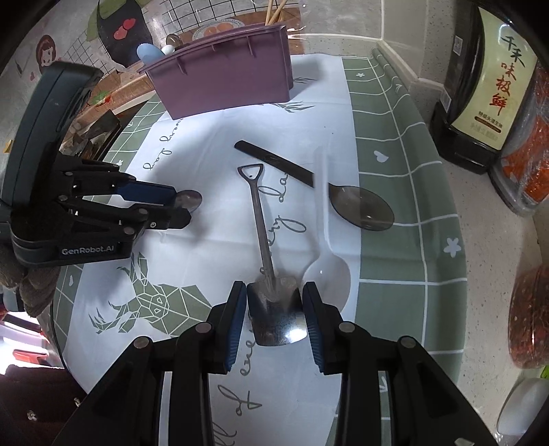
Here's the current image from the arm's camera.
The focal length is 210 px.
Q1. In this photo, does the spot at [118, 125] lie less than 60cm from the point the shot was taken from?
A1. yes

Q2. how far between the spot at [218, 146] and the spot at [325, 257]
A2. Around 16.5cm.

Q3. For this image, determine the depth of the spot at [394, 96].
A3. Roughly 17.9cm.

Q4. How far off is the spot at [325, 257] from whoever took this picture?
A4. 13.9cm or so.

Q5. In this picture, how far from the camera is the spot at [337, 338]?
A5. Approximately 7.4cm.

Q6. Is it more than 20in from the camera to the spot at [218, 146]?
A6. no

